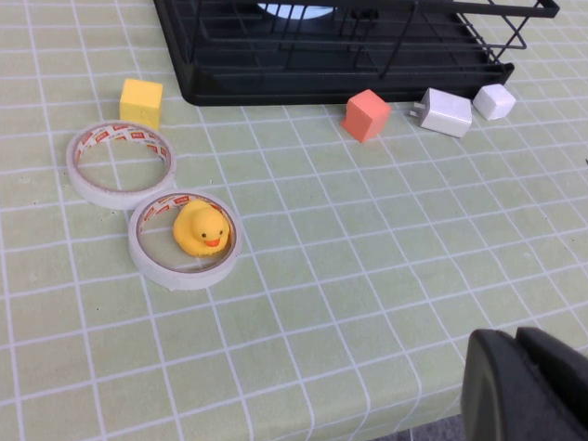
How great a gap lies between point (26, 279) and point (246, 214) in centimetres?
18.9

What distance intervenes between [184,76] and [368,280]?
0.28 meters

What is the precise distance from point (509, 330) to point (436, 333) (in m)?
0.07

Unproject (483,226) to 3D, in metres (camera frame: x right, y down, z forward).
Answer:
(0.197, 0.007, 0.588)

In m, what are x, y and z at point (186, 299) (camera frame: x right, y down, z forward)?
(-0.086, 0.063, 0.449)

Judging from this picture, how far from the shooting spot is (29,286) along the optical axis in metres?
0.42

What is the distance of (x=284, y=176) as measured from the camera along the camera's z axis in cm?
55.8

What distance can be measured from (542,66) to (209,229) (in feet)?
2.02

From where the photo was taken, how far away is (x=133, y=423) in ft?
1.25

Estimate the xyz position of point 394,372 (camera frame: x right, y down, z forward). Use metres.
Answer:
(0.081, 0.124, 0.456)

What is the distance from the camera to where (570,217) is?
0.63 m

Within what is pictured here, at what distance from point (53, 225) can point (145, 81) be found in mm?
205

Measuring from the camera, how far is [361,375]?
447 millimetres

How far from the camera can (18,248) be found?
0.44 m

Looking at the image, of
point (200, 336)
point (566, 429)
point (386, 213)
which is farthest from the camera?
point (386, 213)

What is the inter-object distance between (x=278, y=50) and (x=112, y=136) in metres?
0.21

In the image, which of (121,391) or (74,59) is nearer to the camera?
(121,391)

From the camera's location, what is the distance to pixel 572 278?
1.880 ft

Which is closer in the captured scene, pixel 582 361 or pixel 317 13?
pixel 582 361

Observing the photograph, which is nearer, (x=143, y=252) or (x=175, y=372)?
(x=175, y=372)

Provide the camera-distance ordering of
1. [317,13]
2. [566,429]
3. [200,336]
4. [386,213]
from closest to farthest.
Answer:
1. [566,429]
2. [200,336]
3. [386,213]
4. [317,13]

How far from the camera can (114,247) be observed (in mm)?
462

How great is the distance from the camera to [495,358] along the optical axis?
0.317 feet
